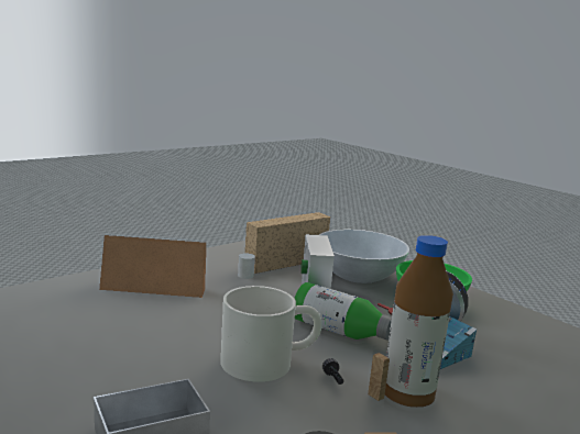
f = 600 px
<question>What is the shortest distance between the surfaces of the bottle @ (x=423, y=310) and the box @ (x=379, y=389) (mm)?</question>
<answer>~6 millimetres</answer>
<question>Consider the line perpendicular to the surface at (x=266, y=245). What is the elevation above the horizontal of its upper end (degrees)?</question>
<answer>~0°</answer>
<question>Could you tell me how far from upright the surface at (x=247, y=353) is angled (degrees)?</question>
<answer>~0°</answer>
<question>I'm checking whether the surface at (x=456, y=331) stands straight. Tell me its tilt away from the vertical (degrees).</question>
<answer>~69°</answer>
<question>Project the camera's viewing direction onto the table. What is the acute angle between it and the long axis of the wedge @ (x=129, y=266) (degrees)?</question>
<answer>~89°</answer>
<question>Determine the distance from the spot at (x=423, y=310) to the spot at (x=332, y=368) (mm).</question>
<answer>~135 millimetres</answer>
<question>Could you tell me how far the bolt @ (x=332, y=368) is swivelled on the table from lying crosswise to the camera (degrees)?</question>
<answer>~73°</answer>
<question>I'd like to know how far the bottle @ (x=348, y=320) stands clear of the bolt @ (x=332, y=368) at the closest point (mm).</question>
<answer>~72 millimetres</answer>
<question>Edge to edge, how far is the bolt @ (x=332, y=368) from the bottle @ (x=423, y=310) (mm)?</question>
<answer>~44 millimetres</answer>
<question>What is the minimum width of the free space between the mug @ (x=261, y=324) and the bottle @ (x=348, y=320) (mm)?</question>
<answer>~56 millimetres</answer>
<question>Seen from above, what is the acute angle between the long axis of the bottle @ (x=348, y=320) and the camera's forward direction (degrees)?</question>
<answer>~61°</answer>
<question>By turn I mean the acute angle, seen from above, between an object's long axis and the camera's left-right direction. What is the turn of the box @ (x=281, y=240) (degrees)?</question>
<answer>~37°</answer>
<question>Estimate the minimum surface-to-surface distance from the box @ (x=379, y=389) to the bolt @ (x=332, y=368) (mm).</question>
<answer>~27 millimetres</answer>
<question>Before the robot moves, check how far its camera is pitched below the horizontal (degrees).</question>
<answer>~16°</answer>
